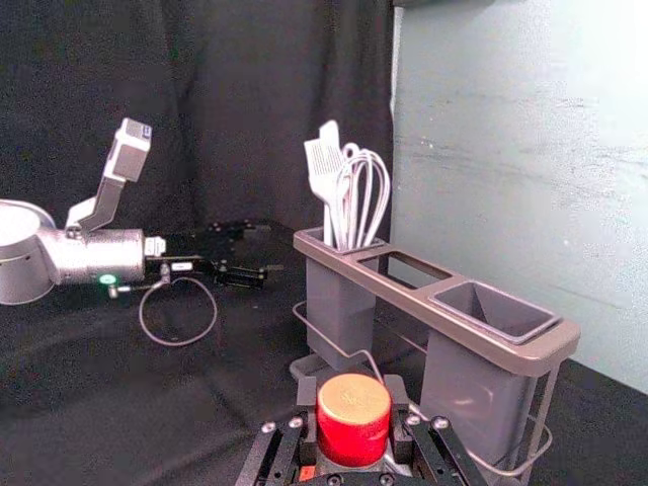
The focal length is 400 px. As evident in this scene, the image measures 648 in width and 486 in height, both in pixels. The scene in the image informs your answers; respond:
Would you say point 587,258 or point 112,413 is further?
point 587,258

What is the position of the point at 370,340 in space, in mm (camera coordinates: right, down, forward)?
(45, 94, 388)

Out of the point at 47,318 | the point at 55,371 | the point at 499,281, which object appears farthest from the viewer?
the point at 499,281

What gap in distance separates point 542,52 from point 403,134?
1.114ft

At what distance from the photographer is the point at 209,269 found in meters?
0.45

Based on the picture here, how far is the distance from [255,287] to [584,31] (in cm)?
65.5

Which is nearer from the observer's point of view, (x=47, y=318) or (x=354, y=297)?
(x=354, y=297)

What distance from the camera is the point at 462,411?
25.4cm

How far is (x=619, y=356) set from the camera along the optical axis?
696 millimetres

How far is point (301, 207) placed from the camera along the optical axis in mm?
981

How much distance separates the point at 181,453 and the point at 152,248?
0.679 ft

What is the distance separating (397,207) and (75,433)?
82.8cm

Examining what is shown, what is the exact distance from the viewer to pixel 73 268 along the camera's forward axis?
39.5 centimetres

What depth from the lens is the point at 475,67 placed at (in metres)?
0.79

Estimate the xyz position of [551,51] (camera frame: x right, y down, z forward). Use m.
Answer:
(0.390, -0.330, 0.676)

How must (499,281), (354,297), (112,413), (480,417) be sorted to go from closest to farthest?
(480,417), (354,297), (112,413), (499,281)

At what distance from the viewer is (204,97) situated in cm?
80.0

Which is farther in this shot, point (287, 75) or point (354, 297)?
point (287, 75)

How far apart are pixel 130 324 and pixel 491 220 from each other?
69.7 cm

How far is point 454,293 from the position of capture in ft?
0.89

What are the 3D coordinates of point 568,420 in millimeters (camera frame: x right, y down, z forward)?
(237, 171, 382)

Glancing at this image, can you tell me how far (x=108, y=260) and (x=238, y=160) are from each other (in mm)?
518

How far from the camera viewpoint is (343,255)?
325mm
